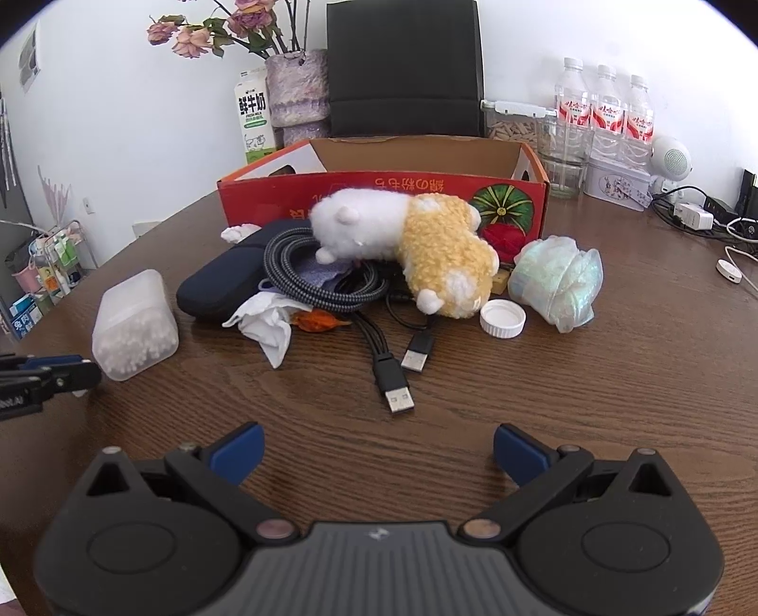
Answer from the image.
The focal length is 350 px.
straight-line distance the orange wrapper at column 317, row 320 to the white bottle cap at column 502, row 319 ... 12.0 cm.
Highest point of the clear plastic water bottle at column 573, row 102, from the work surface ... 20.2 cm.
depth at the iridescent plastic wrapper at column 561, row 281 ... 19.1 cm.
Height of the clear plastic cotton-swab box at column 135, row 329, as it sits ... 4.6 cm.
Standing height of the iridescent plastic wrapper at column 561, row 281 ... 5.5 cm.
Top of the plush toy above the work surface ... 7.0 cm.
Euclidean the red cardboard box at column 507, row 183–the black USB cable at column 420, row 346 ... 16.1 cm.
